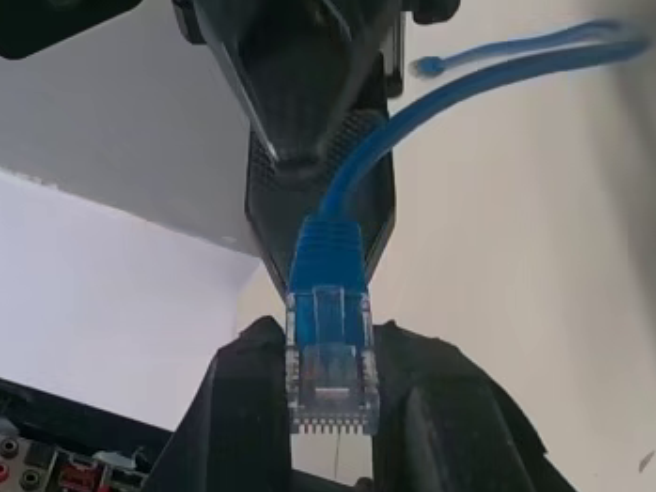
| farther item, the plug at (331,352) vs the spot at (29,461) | spot at (29,461) |
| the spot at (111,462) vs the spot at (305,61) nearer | spot at (305,61) |
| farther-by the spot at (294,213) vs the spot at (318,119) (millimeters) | 21 |
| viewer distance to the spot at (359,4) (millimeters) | 98 |
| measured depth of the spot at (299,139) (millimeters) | 91 |
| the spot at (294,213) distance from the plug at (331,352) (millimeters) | 33 |
